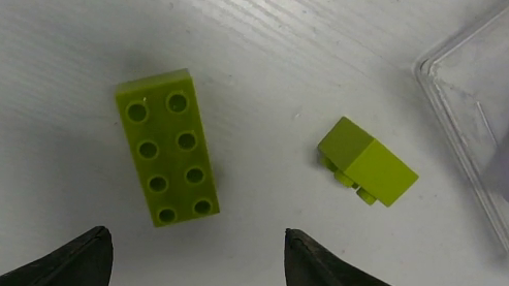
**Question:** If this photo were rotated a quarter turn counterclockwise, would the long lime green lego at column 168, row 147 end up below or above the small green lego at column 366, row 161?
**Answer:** Below.

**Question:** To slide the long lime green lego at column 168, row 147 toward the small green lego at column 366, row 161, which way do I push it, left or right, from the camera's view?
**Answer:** Right.

